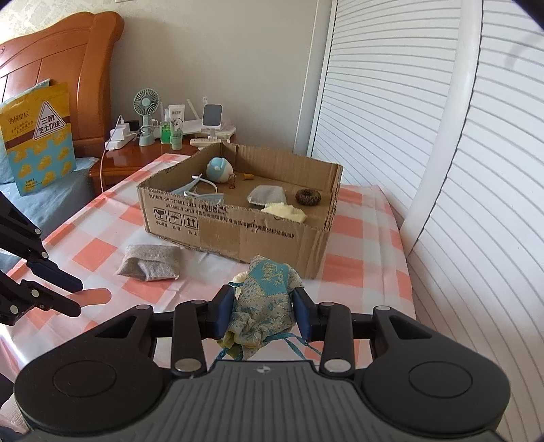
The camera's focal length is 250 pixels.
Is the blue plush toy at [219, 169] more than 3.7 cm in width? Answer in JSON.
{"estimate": true}

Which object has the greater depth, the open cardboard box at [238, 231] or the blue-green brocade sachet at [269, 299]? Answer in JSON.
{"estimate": "open cardboard box"}

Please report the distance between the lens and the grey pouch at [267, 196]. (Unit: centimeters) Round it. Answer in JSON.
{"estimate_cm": 40}

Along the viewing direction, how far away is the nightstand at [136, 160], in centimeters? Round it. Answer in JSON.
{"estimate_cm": 71}

